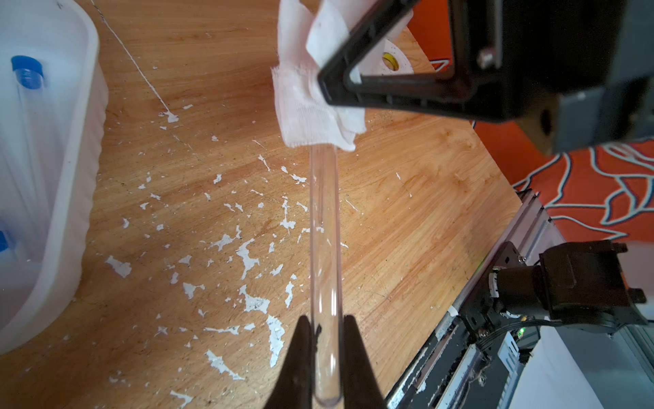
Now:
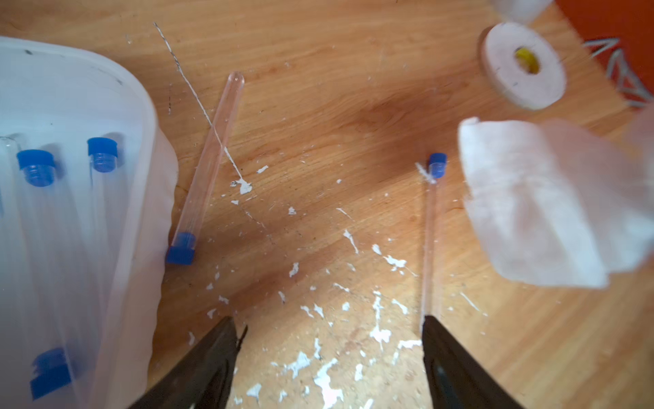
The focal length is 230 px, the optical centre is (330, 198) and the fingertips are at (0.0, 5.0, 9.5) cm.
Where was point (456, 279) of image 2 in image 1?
[342, 192]
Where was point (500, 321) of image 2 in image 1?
[372, 218]
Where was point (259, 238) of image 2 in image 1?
[186, 155]
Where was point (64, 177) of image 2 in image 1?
out of view
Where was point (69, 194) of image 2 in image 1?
out of view
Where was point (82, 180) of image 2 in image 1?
[7, 92]
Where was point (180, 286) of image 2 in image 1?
[113, 185]
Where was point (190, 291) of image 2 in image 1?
[123, 189]
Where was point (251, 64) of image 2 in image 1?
[175, 29]
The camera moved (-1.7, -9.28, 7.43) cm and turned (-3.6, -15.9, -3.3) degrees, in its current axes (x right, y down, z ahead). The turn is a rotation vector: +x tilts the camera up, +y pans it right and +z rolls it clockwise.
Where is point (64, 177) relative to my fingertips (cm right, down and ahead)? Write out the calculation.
Match in image 1: out of view, so can't triangulate
Depth by eye ≈ 16.2 cm
Right of the camera ≈ -18.9 cm
Down from the camera ≈ -1.4 cm
Offset = (right, down, depth) − fingertips = (-18.9, -1.4, 16.2) − (0.0, 5.0, 9.5) = (-18.9, -6.4, 6.7) cm
Between the fingers? no
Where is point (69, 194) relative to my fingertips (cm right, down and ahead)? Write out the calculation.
Match in image 1: out of view, so can't triangulate
Depth by eye ≈ 16.0 cm
Right of the camera ≈ -18.3 cm
Down from the camera ≈ -0.2 cm
Offset = (right, down, depth) − fingertips = (-18.3, -0.2, 16.0) − (0.0, 5.0, 9.5) = (-18.3, -5.2, 6.5) cm
Between the fingers? no
